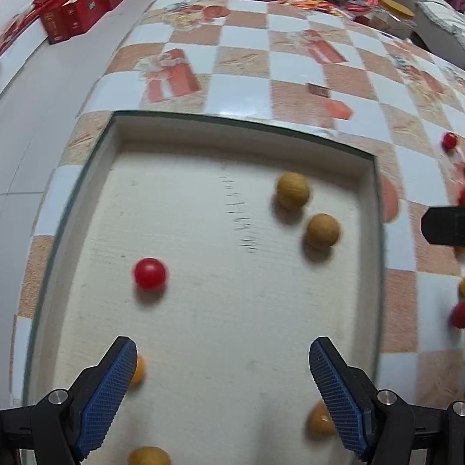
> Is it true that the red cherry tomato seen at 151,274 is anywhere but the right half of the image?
yes
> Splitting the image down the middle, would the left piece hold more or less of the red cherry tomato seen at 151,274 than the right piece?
more
